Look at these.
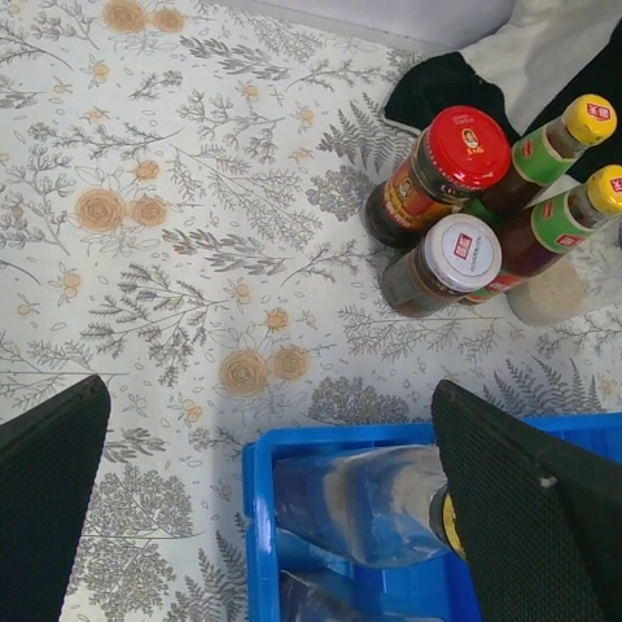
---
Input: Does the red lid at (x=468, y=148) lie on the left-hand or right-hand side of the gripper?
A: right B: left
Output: A
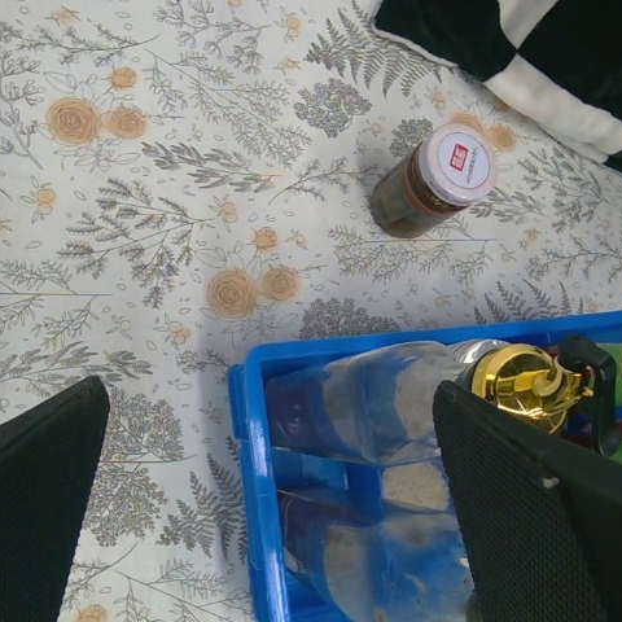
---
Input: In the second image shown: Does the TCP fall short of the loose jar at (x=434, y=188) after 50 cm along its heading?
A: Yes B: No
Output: B
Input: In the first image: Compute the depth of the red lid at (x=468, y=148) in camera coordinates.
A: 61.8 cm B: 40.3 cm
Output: B
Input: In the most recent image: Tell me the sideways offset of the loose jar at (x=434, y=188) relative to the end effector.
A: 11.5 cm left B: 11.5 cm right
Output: B
